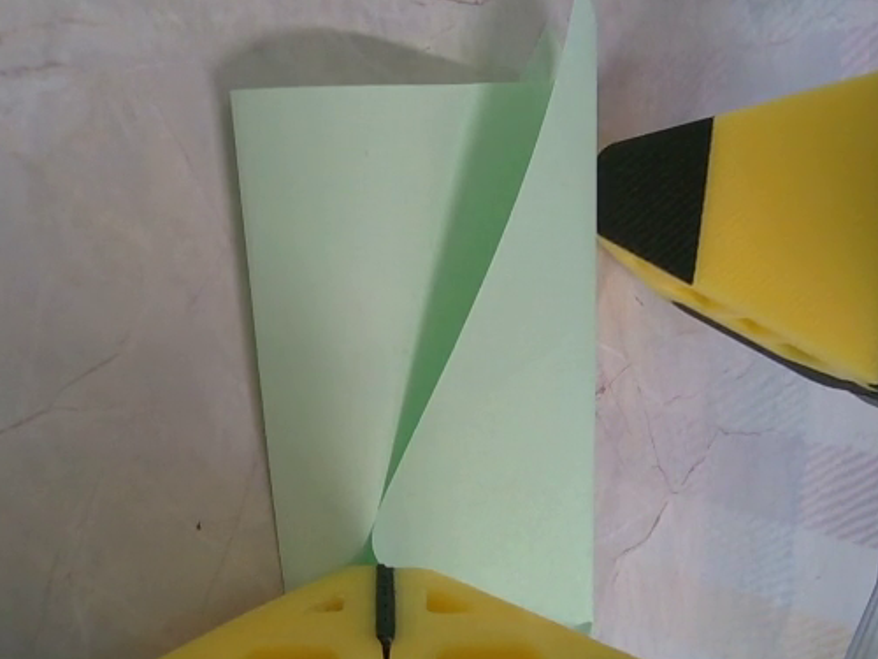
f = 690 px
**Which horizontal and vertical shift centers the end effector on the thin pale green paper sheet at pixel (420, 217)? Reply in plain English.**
Needs 0.4cm to the right and 4.8cm up to point at the thin pale green paper sheet.

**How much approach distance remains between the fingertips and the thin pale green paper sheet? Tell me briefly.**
Approx. 2.0cm.

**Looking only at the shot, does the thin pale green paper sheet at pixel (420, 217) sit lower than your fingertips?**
No.

